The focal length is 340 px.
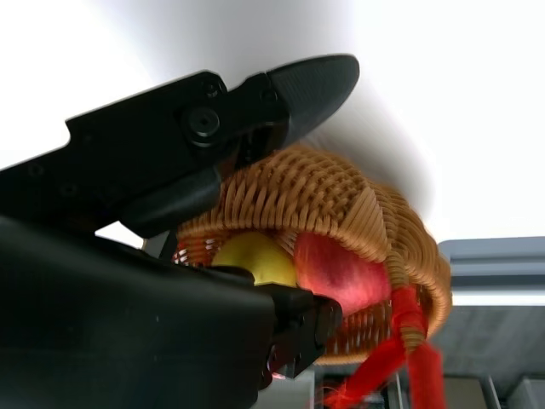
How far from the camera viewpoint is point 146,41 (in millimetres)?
169

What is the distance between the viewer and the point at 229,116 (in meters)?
0.076

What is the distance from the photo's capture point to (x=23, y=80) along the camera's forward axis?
0.652 ft

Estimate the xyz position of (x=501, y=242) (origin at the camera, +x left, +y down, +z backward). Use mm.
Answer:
(-161, 25, -236)

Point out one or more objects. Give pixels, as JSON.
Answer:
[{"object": "red apple", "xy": [341, 273]}]

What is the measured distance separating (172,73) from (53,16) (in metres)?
0.063

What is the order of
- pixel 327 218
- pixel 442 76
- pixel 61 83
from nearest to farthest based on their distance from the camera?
pixel 327 218 < pixel 442 76 < pixel 61 83

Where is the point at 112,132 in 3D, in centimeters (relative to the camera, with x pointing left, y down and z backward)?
(3.3, -1.5, -6.8)

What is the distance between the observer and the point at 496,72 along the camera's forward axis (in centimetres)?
15.4

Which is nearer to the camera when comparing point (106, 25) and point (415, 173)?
point (106, 25)

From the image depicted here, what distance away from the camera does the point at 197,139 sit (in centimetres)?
7.3

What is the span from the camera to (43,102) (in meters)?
0.208

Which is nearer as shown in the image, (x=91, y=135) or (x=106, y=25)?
(x=91, y=135)

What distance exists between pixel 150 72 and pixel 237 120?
132 millimetres

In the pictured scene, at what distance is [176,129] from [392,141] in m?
0.148

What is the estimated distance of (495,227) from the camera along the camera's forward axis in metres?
0.226

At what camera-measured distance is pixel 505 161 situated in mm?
187

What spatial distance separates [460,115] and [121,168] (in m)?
0.169
